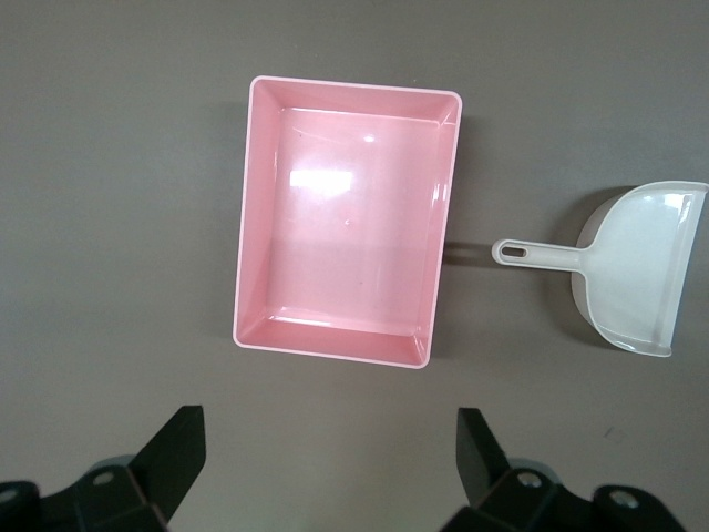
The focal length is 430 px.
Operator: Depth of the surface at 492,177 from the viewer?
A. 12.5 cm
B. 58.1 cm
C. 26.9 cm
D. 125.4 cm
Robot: B
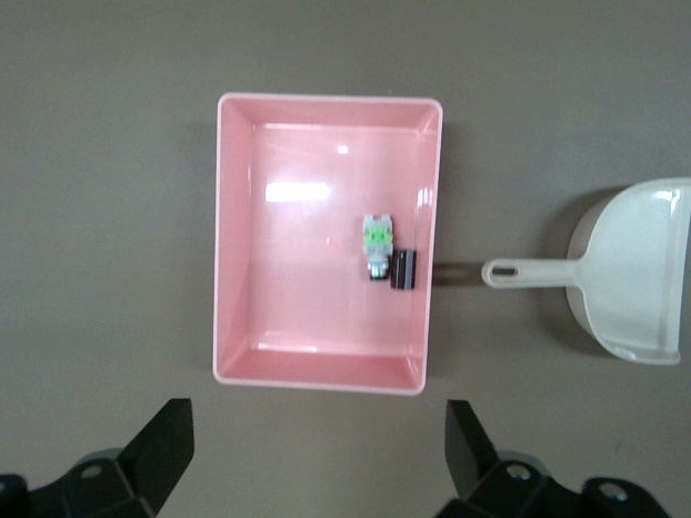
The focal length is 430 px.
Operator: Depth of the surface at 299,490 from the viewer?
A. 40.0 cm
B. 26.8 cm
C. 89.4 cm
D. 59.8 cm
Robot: D
